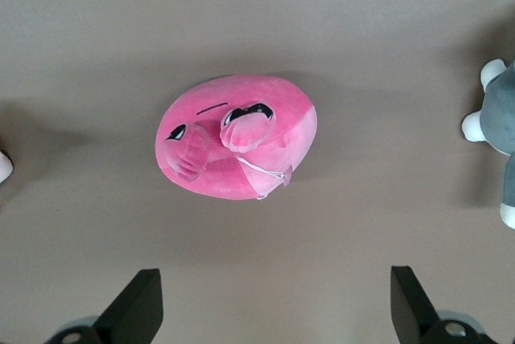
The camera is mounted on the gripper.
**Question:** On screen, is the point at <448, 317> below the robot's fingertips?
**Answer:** yes

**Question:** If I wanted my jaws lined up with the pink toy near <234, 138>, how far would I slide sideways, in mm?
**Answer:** left 47 millimetres

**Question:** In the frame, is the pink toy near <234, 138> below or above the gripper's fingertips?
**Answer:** above

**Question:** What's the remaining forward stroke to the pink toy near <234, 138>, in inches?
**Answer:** 7.1 inches

